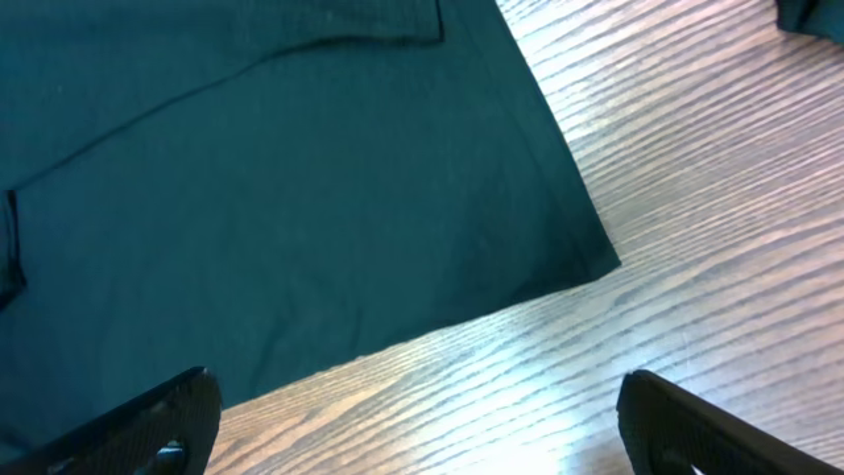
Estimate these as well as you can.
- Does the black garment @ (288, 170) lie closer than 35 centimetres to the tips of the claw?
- Yes
